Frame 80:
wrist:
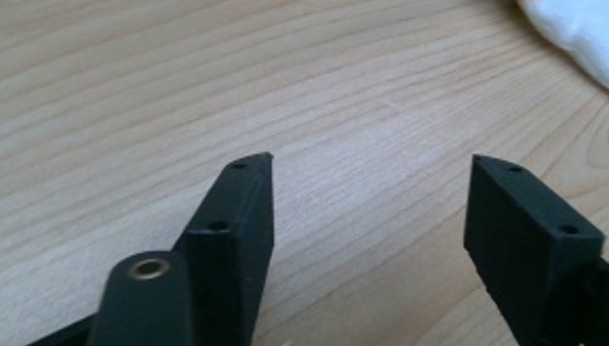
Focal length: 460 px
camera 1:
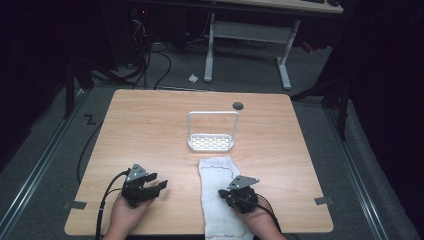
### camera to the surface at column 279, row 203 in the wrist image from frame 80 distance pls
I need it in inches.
5.1

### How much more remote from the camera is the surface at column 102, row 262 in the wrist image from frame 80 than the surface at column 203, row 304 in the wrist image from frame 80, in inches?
1.6

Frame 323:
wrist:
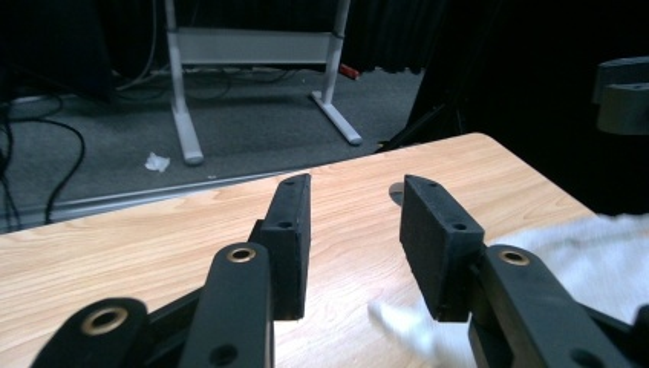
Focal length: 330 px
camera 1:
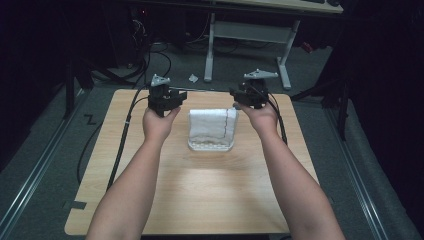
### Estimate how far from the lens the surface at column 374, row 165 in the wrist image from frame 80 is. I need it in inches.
5.5

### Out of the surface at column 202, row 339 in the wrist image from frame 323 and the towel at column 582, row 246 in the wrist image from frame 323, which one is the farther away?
towel at column 582, row 246 in the wrist image from frame 323

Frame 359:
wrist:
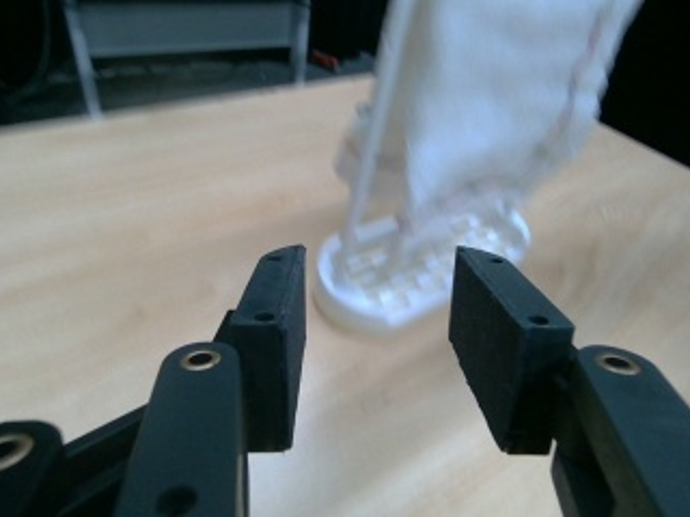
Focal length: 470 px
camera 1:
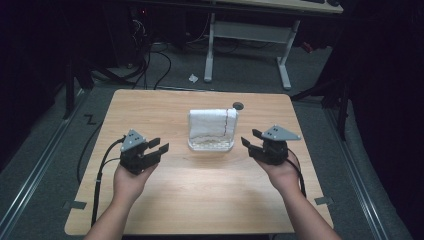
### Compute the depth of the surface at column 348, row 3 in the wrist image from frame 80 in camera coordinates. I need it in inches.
7.2

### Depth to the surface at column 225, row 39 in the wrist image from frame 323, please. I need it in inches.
56.0

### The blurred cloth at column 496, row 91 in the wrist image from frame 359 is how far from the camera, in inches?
8.1

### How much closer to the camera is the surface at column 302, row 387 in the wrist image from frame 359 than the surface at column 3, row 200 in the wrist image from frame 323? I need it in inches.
31.4

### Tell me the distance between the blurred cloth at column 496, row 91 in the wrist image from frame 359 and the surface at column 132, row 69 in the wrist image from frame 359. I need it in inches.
81.6

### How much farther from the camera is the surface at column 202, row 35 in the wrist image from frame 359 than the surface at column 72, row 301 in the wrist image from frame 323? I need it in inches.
51.9

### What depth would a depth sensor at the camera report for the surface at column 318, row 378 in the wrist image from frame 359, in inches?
9.9

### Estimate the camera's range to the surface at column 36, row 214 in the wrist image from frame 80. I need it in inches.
4.7

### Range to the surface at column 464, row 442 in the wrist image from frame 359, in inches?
9.3

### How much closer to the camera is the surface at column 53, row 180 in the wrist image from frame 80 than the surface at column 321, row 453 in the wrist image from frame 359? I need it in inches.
3.8

